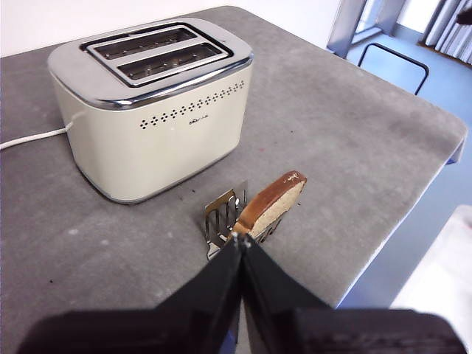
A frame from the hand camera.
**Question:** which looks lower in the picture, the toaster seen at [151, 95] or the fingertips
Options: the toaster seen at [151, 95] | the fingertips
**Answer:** the fingertips

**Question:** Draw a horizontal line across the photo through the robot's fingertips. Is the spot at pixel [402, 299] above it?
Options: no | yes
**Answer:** no

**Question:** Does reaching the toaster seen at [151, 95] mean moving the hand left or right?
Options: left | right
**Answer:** left

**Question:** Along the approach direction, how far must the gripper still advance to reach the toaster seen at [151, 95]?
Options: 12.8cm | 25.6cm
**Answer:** 25.6cm

